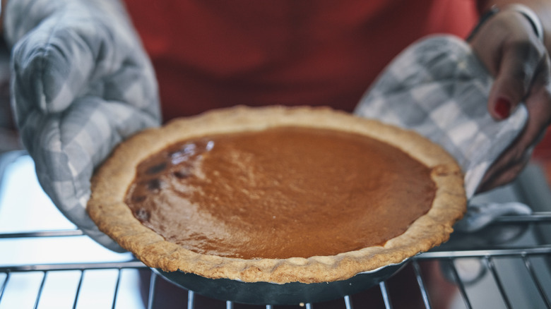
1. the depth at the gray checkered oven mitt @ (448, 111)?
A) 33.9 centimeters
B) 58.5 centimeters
B
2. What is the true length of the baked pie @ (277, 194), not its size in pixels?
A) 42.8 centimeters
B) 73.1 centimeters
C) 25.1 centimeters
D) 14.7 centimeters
C
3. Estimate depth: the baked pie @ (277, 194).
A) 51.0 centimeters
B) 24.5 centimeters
A
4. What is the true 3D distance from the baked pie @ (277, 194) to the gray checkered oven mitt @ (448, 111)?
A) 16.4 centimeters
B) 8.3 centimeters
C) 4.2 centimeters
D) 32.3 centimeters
A
